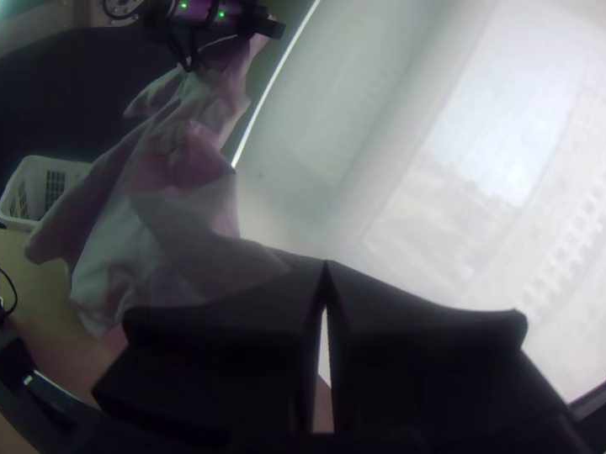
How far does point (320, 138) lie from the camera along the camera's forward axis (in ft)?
2.71

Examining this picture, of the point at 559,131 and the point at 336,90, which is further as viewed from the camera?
the point at 336,90

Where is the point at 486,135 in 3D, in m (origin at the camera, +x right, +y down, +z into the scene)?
(0.392, -0.187, 0.505)

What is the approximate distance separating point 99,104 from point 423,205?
1.44 meters

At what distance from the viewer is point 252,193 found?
1.04 metres

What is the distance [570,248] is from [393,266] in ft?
1.38

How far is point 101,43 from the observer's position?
899 millimetres

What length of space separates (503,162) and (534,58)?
10.26 inches

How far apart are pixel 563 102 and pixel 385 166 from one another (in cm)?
46.6

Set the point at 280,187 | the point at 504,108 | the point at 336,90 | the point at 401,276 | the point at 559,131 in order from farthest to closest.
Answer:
the point at 280,187 → the point at 336,90 → the point at 401,276 → the point at 504,108 → the point at 559,131

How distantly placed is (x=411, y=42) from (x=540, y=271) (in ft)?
2.12

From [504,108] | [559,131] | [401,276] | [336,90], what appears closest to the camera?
[559,131]

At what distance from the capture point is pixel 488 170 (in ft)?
1.67

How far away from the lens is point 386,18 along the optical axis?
656 millimetres

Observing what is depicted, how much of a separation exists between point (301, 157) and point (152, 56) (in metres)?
0.96

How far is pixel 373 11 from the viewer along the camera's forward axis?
2.253 feet

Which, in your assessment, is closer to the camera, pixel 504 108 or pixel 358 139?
pixel 504 108

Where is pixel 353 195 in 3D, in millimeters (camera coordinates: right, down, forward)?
(134, -83, 753)

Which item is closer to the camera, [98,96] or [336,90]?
[336,90]

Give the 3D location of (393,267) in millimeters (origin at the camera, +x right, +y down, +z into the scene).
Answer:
(218, 103, 679)

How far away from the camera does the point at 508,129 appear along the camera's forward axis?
46.8 centimetres

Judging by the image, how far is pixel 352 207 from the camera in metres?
0.76

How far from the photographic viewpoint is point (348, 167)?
762 millimetres
